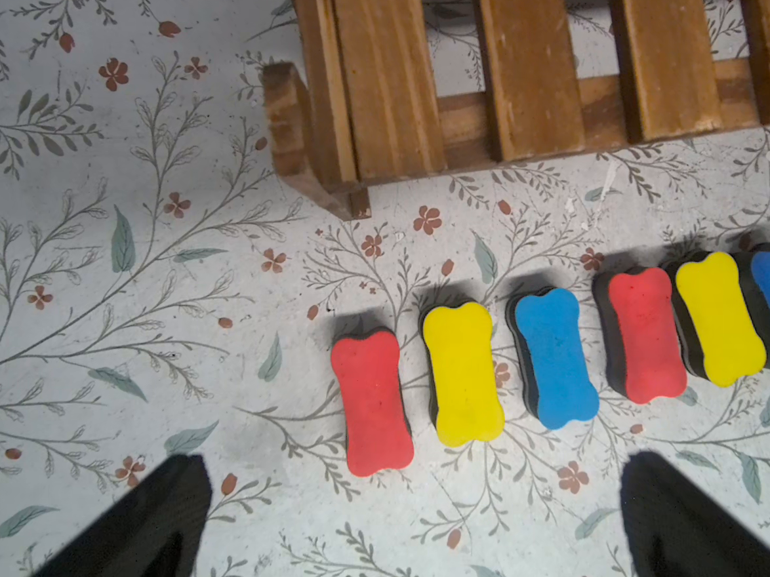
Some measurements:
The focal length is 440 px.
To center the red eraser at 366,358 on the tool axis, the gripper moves 22 millimetres to the left and 78 millimetres down.
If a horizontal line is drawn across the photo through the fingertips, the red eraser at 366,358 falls above it.
